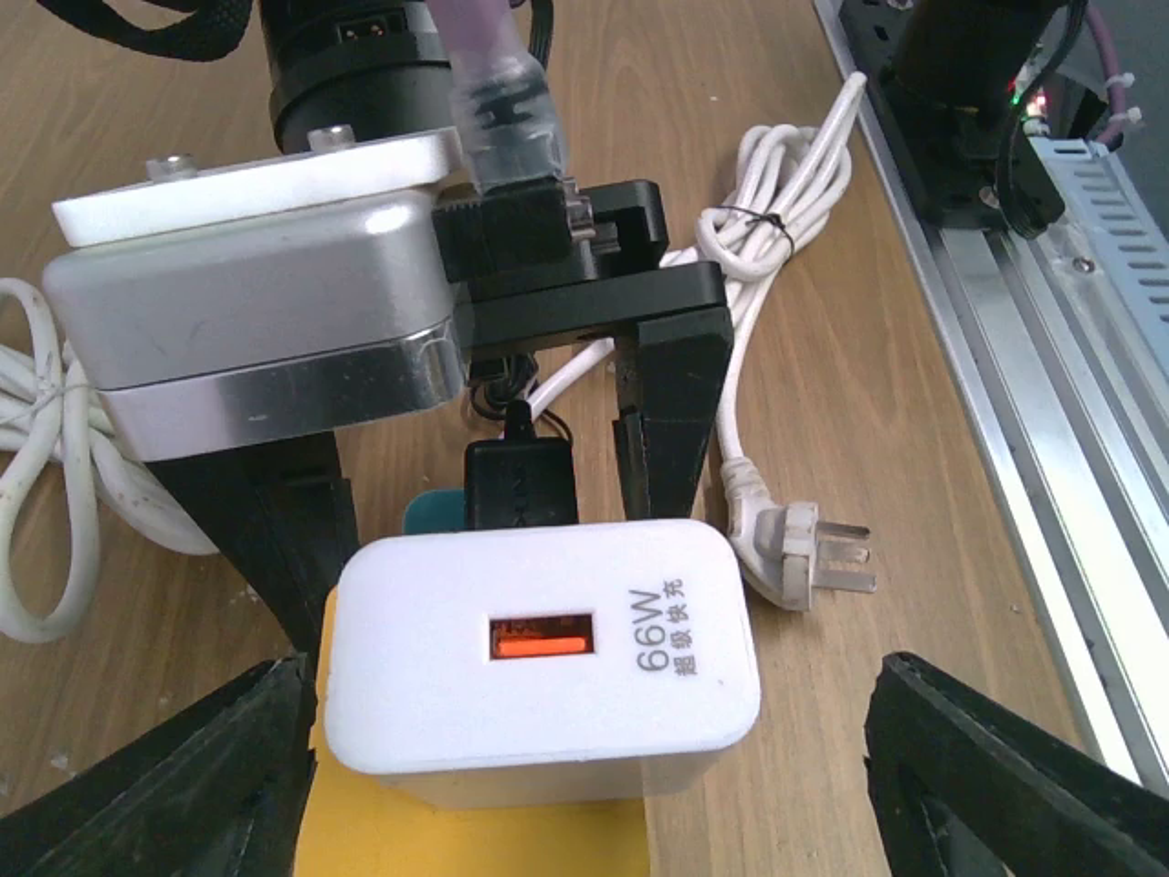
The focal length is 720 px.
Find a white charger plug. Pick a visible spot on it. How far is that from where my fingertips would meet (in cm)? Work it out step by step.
Where the fingertips would meet: at (587, 703), depth ≈ 9.5 cm
White charger plug: at (539, 667), depth ≈ 8.2 cm
Forward = object depth - fingertip depth = 8.2 - 9.5 = -1.3 cm
Right of the fingertips ≈ -0.6 cm
Down from the fingertips ≈ -0.9 cm
Distance = √(forward² + right² + down²) = √((-1.3)² + (-0.6)² + (-0.9)²) = 1.7 cm
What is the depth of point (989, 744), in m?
0.067
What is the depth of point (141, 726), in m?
0.208
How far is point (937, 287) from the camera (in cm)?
32.2
